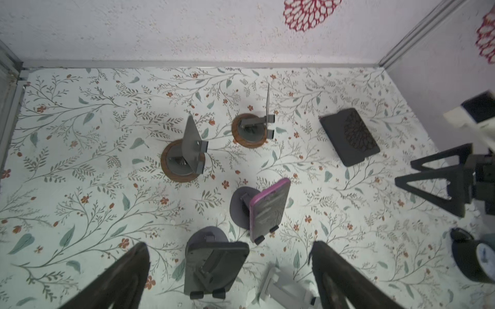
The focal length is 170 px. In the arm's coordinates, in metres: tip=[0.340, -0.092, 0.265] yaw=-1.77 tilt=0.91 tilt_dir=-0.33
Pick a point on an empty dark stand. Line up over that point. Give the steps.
Empty dark stand: at (214, 264)
Where the gripper would land: (215, 246)
Error right in the image ≈ 0.003 m
Error up in the image ≈ -0.020 m
Image right, in the arm's axes = (cos(yaw), sin(yaw)) = (cos(-1.77), sin(-1.77)) = (-0.198, -0.980)
Image up, in the arm's axes = (-sin(yaw), cos(yaw)) = (0.980, -0.198)
Move = error right · image right + error up · image up = 0.003 · (-0.198, -0.980) + (-0.020) · (0.980, -0.198) = (-0.020, 0.001) m
Target = tip + move = (0.340, -0.092) + (-0.020, 0.001) = (0.320, -0.091) m
Length of the move = √((-0.020)² + 0.001²) = 0.02002 m
Already lined up (within 0.02 m)? 0.02002 ≥ 0.02, so no
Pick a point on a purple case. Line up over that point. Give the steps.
Purple case: at (267, 211)
Where the gripper would land: (215, 246)
Error right in the image ≈ 0.086 m
Error up in the image ≈ 0.043 m
Image right, in the arm's axes = (cos(yaw), sin(yaw)) = (cos(-1.77), sin(-1.77)) = (-0.198, -0.980)
Image up, in the arm's axes = (-sin(yaw), cos(yaw)) = (0.980, -0.198)
Move = error right · image right + error up · image up = 0.086 · (-0.198, -0.980) + 0.043 · (0.980, -0.198) = (0.025, -0.093) m
Target = tip + move = (0.340, -0.092) + (0.025, -0.093) = (0.365, -0.185) m
Length of the move = √(0.025² + (-0.093)²) = 0.096 m
Already lined up (within 0.02 m)? 0.096 ≥ 0.02, so no
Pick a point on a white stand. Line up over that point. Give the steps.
White stand: at (281, 289)
Where the gripper would land: (215, 246)
Error right in the image ≈ 0.127 m
Error up in the image ≈ -0.067 m
Image right, in the arm's axes = (cos(yaw), sin(yaw)) = (cos(-1.77), sin(-1.77)) = (-0.198, -0.980)
Image up, in the arm's axes = (-sin(yaw), cos(yaw)) = (0.980, -0.198)
Move = error right · image right + error up · image up = 0.127 · (-0.198, -0.980) + (-0.067) · (0.980, -0.198) = (-0.091, -0.111) m
Target = tip + move = (0.340, -0.092) + (-0.091, -0.111) = (0.249, -0.203) m
Length of the move = √((-0.091)² + (-0.111)²) = 0.144 m
Already lined up (within 0.02 m)? 0.144 ≥ 0.02, so no
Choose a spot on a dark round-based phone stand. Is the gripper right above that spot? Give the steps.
Dark round-based phone stand: at (237, 206)
Where the gripper would land: (215, 246)
Error right in the image ≈ 0.058 m
Error up in the image ≈ 0.065 m
Image right, in the arm's axes = (cos(yaw), sin(yaw)) = (cos(-1.77), sin(-1.77)) = (-0.198, -0.980)
Image up, in the arm's axes = (-sin(yaw), cos(yaw)) = (0.980, -0.198)
Move = error right · image right + error up · image up = 0.058 · (-0.198, -0.980) + 0.065 · (0.980, -0.198) = (0.052, -0.070) m
Target = tip + move = (0.340, -0.092) + (0.052, -0.070) = (0.392, -0.162) m
Length of the move = √(0.052² + (-0.070)²) = 0.087 m
Lined up (within 0.02 m)? 0.087 ≥ 0.02, so no
